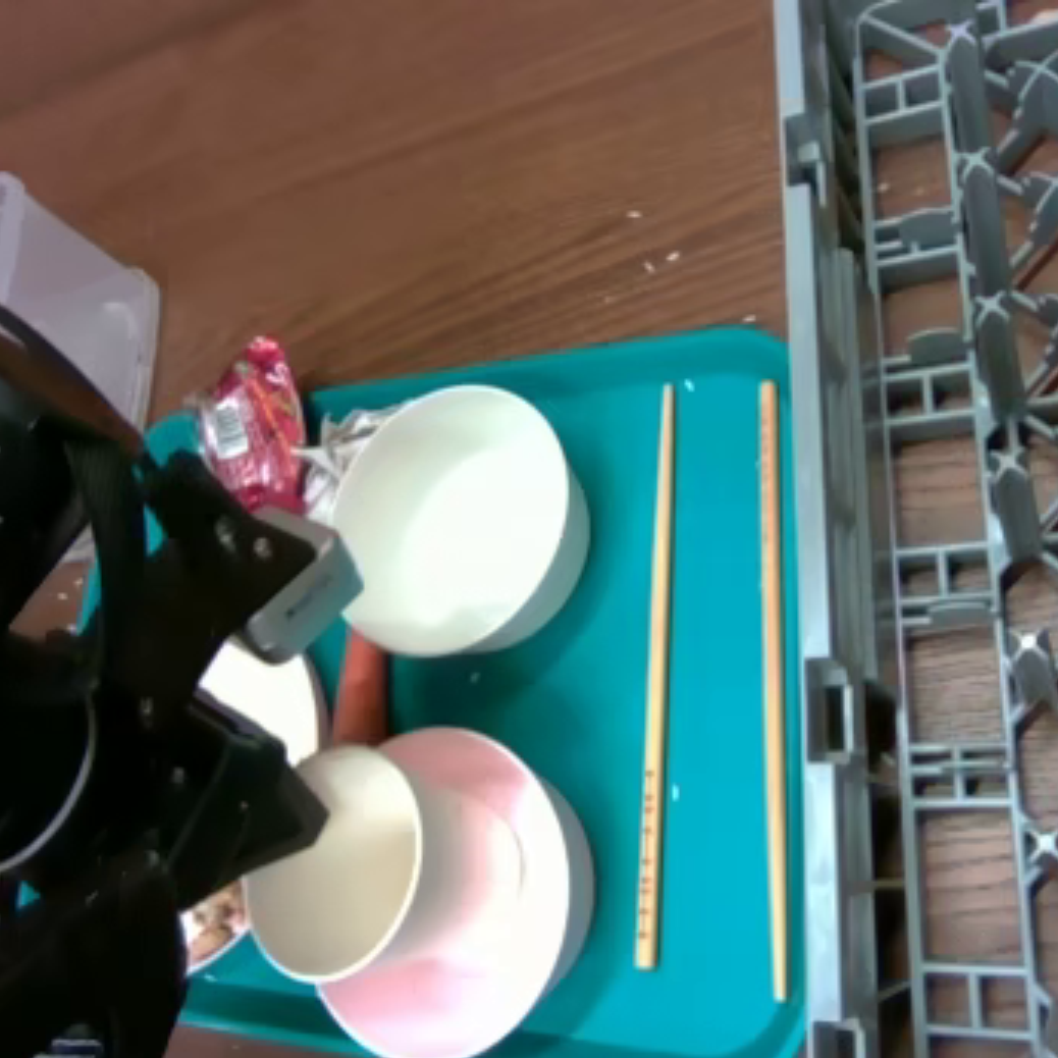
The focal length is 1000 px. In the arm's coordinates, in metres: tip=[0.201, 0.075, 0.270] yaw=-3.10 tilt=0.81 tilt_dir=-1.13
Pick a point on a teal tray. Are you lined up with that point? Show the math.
Teal tray: at (674, 1028)
Going straight down, the gripper lands at: (956, 869)
Error right in the image ≈ -0.105 m
Error up in the image ≈ -0.058 m
Image right, in the arm's axes = (cos(yaw), sin(yaw)) = (cos(-3.10), sin(-3.10)) = (-0.999, -0.042)
Image up, in the arm's axes = (-sin(yaw), cos(yaw)) = (0.042, -0.999)
Move = error right * image right + error up * image up = -0.105 * (-0.999, -0.042) + (-0.058) * (0.042, -0.999) = (0.102, 0.062) m
Goal = tip + move = (0.201, 0.075) + (0.102, 0.062) = (0.303, 0.137) m
Distance to move = sqrt(0.102^2 + 0.062^2) = 0.119 m
Lined up (within 0.02 m)? 0.119 >= 0.02, so no
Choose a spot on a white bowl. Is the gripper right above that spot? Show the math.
White bowl: at (457, 509)
Going straight down, the gripper lands at: (956, 869)
Error right in the image ≈ -0.195 m
Error up in the image ≈ 0.147 m
Image right, in the arm's axes = (cos(yaw), sin(yaw)) = (cos(-3.10), sin(-3.10)) = (-0.999, -0.042)
Image up, in the arm's axes = (-sin(yaw), cos(yaw)) = (0.042, -0.999)
Move = error right * image right + error up * image up = -0.195 * (-0.999, -0.042) + 0.147 * (0.042, -0.999) = (0.201, -0.139) m
Goal = tip + move = (0.201, 0.075) + (0.201, -0.139) = (0.402, -0.064) m
Distance to move = sqrt(0.201^2 + (-0.139)^2) = 0.244 m
Lined up (within 0.02 m)? 0.244 >= 0.02, so no
